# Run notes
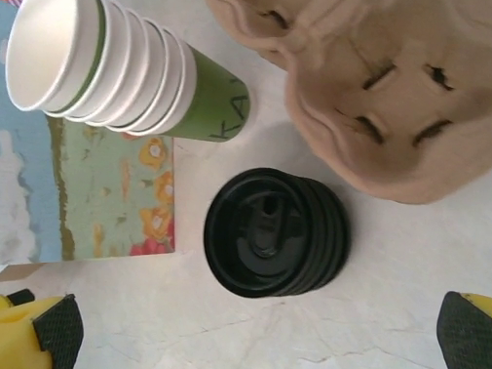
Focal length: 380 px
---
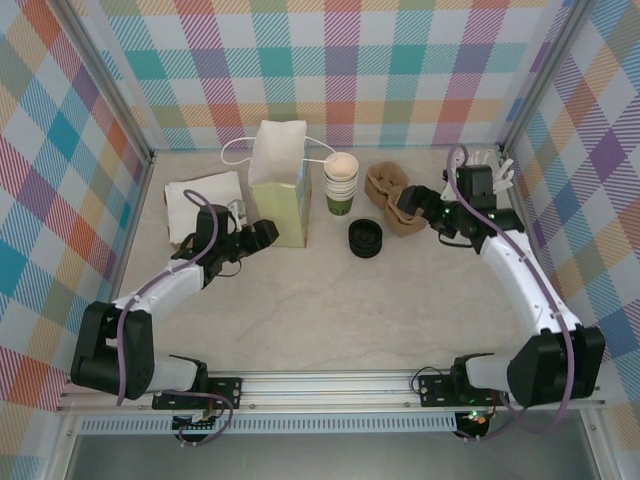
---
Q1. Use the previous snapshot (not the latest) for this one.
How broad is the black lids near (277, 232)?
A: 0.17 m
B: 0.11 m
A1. B

